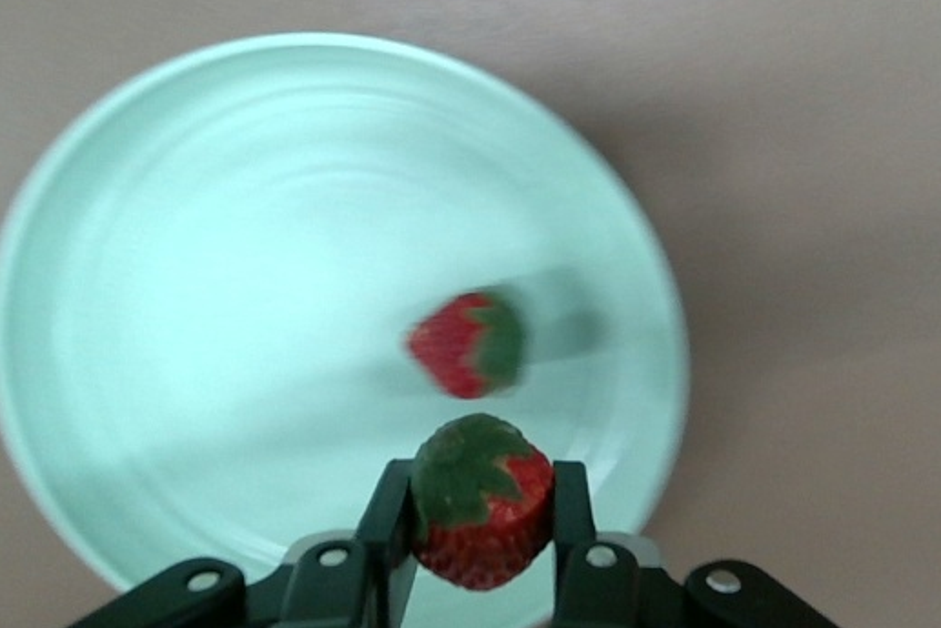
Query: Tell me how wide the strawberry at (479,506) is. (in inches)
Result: 1.1
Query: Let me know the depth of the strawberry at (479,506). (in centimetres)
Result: 13.4
